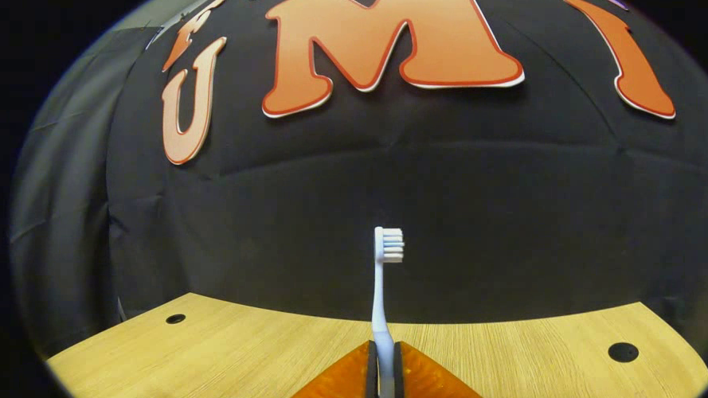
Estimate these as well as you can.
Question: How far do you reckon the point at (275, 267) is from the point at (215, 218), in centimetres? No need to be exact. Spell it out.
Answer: nineteen centimetres

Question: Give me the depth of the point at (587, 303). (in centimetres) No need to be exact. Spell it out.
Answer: twenty-five centimetres

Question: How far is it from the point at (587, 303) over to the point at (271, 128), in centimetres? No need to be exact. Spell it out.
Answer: sixty-one centimetres

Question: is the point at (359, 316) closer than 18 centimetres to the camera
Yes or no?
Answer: no

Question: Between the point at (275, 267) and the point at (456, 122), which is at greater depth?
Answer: the point at (275, 267)

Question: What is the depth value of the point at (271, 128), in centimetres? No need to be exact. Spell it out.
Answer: forty-three centimetres

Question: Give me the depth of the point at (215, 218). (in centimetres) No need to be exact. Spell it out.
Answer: fifty centimetres

